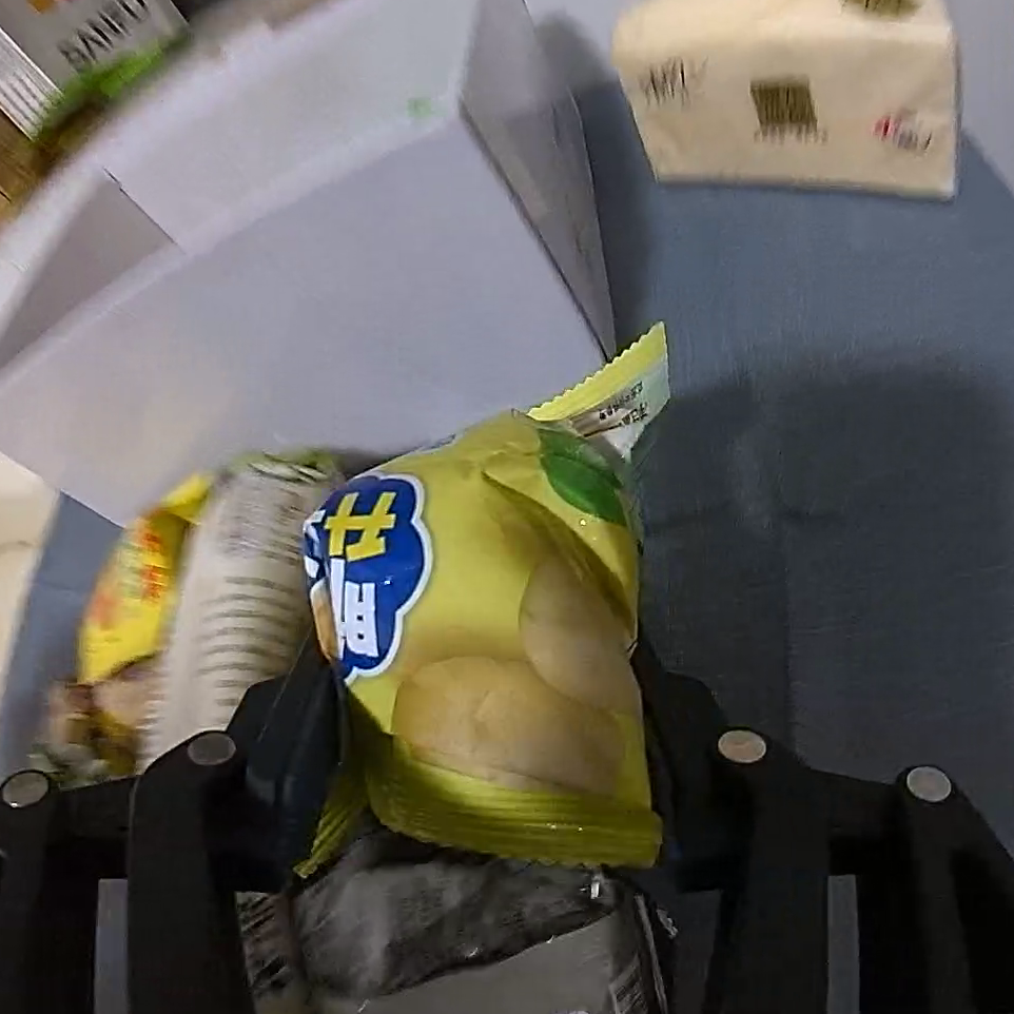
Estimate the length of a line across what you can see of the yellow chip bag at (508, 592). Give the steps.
Actual size ~ 5.1 cm
Endpoints: (311, 590), (637, 594)
Size in pixels = sqrt((637 - 311)**2 + (594 - 590)**2) = 326 px
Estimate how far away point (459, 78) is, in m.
0.142
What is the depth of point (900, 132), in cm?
17.3
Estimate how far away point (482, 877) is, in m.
0.111
